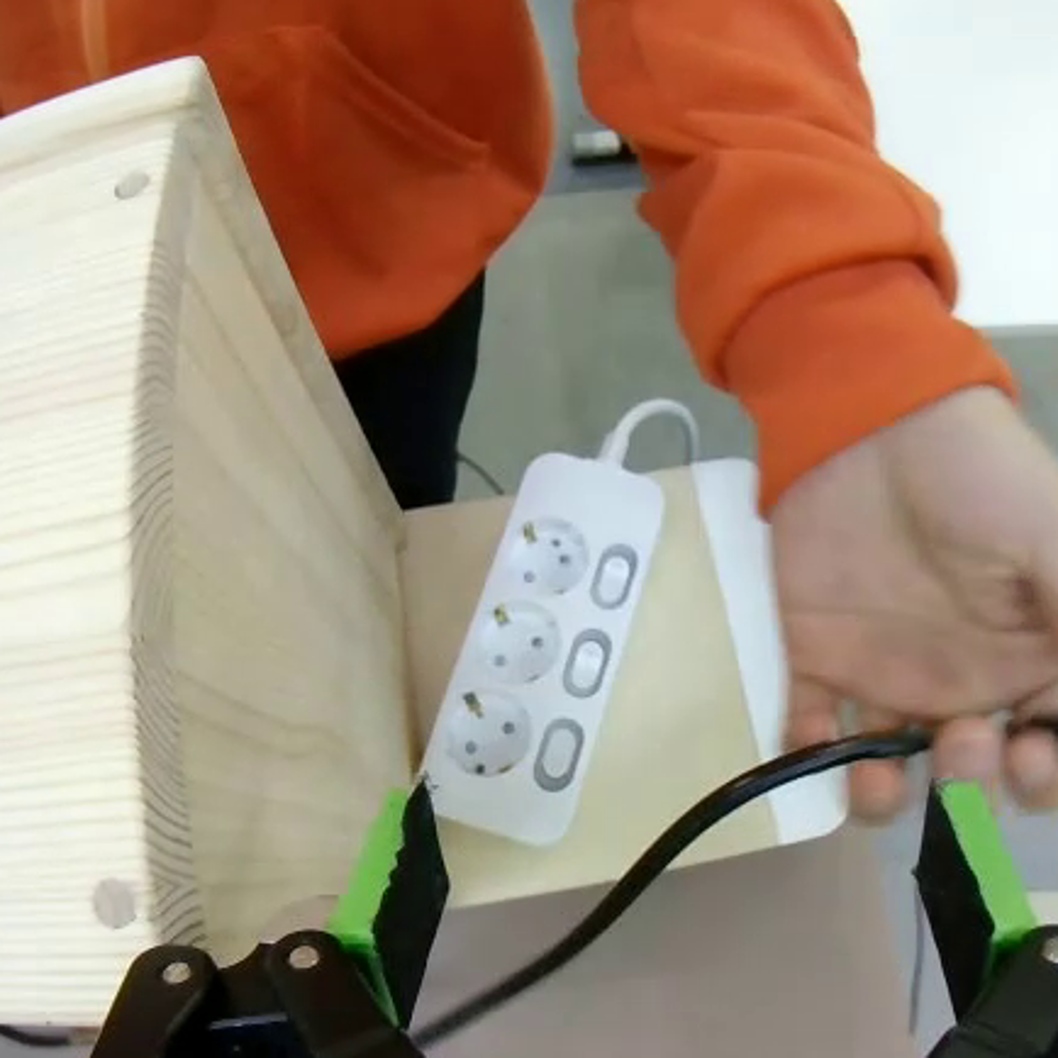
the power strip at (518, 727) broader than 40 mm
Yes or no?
Yes.
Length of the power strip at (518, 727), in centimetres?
Roughly 17.7 cm at its longest.
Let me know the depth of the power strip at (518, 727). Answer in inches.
14.7 in from the camera.
